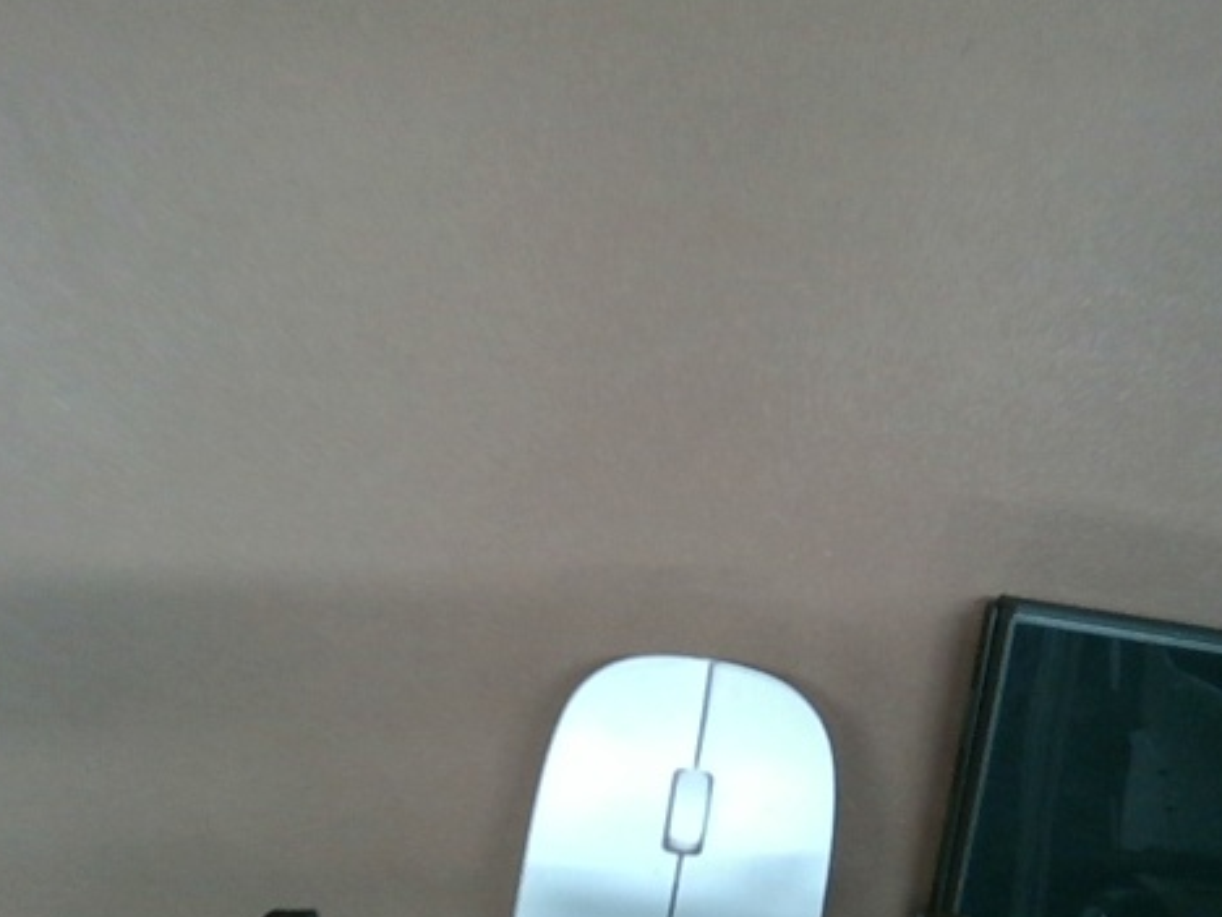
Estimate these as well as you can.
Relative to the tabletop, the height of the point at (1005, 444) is 0 millimeters.
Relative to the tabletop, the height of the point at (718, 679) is 15 millimeters.
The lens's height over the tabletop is 199 millimeters.
